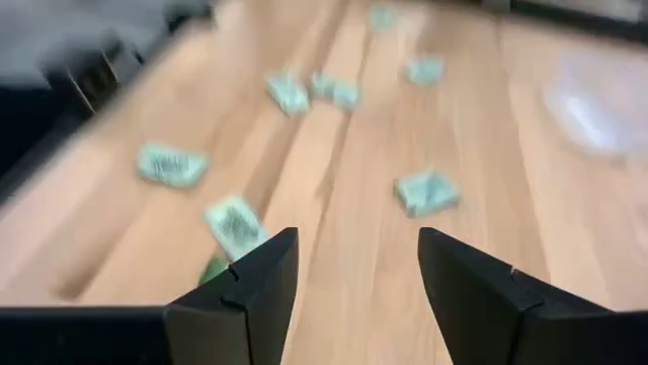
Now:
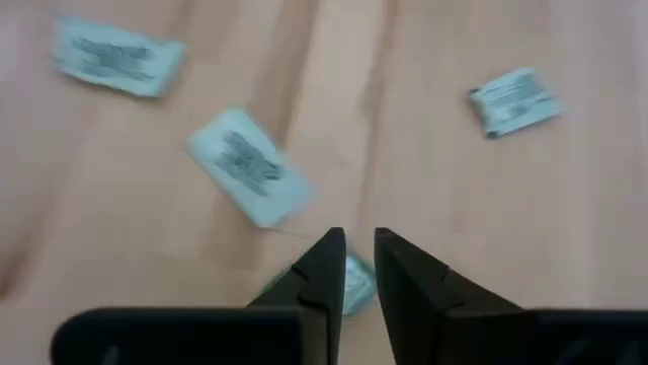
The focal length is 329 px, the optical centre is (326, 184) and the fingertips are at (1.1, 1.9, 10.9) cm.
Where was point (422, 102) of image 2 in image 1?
[360, 192]
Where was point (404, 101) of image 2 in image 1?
[347, 191]
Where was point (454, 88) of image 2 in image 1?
[382, 184]
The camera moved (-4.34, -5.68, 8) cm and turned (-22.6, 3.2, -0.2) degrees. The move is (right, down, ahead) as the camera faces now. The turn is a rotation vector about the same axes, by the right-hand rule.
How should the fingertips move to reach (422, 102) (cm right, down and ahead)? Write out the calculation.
Match in image 1: (360, 192)
Lens distortion: small
Without the rotation = (360, 192) rotated by (22.6, -3.2, 0.2) degrees = (343, 57)
Shift in x = 343 - 422 = -79 px
Pixels from centre = 343 - 326 = 17 px
Depth = (focal length × move right - pixels from centre × move ahead) / shift = (329 × (-4.34) - 17 × 8) / (-79) = (-1427.86 - 136) / (-79) = -1563.86 / (-79) = 19.8 cm
Right of the camera = (x - centre x) × depth / focal length = (422 - 326) × 19.8 / 329 = 5.8 cm
Down from the camera = (y - centre y) × depth / focal length = (102 - 184) × 19.8 / 329 = -4.9 cm
Offset = (right, down, depth) - fingertips = (5.8, -4.9, 19.8) - (1.1, 1.9, 10.9) = (4.7, -6.8, 8.9) cm
Between the fingers? no
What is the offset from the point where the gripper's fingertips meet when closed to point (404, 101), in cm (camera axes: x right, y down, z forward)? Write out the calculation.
Match in image 1: (347, 191)
Lens distortion: small
Without the rotation = (347, 191) rotated by (22.6, -3.2, 0.2) degrees = (329, 55)
Shift in x = 329 - 404 = -75 px
Pixels from centre = 329 - 326 = 3 px
Depth = (focal length × move right - pixels from centre × move ahead) / shift = (329 × (-4.34) - 3 × 8) / (-75) = (-1427.86 - 24) / (-75) = -1451.86 / (-75) = 19.4 cm
Right of the camera = (x - centre x) × depth / focal length = (404 - 326) × 19.4 / 329 = 4.6 cm
Down from the camera = (y - centre y) × depth / focal length = (101 - 184) × 19.4 / 329 = -4.9 cm
Offset = (right, down, depth) - fingertips = (4.6, -4.9, 19.4) - (1.1, 1.9, 10.9) = (3.5, -6.8, 8.5) cm
Between the fingers? no
